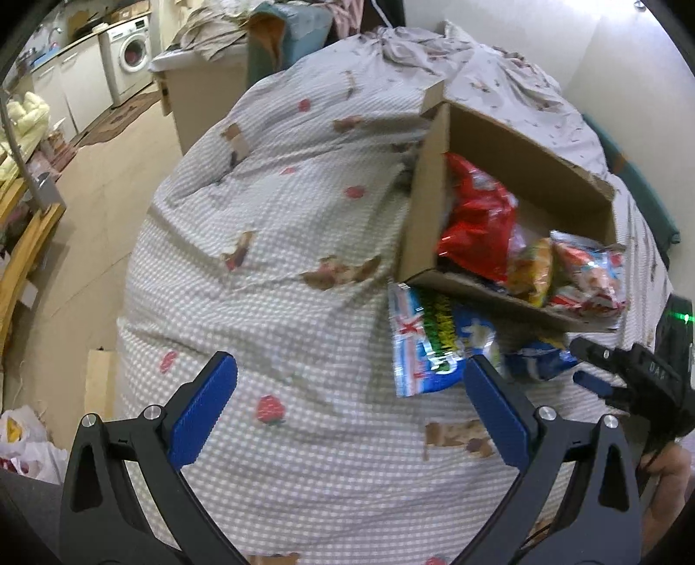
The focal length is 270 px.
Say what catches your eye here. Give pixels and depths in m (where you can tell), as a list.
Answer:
- clothes-laden cabinet (204, 87): 0.500 m
- cardboard box (424, 226): 0.219 m
- washing machine (130, 57)
- yellow bag (532, 272): 0.220 m
- white-and-red bag (587, 278)
- red bag (478, 226): 0.181 m

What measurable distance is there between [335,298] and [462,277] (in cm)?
11.0

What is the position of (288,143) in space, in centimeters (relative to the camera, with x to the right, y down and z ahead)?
(-8.3, -18.6, 33.0)

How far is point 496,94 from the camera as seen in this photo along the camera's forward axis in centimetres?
69.6

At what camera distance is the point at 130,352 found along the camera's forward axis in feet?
0.58

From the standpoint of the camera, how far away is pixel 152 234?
0.25 meters

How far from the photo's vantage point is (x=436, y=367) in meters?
0.19

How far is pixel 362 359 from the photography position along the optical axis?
21.1cm

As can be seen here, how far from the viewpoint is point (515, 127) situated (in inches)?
22.86

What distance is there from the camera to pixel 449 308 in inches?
8.84

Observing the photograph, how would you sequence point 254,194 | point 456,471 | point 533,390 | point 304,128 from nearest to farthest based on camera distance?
point 456,471, point 533,390, point 254,194, point 304,128

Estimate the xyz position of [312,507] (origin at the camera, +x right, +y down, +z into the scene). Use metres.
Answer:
(-0.027, 0.174, 0.147)

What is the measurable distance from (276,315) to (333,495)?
0.15 m

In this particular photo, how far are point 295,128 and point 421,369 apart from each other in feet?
1.12

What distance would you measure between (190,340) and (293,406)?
100mm

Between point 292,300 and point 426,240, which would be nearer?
point 426,240

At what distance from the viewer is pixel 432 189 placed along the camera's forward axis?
21.6 cm

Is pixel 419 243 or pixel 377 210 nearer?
pixel 419 243
